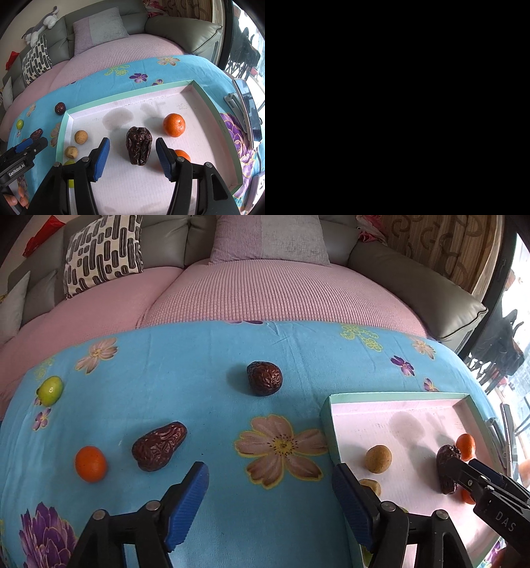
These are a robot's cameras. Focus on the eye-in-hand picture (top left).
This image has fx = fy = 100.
* **the wrinkled date at (139, 145) grip opening:** 3 centimeters.
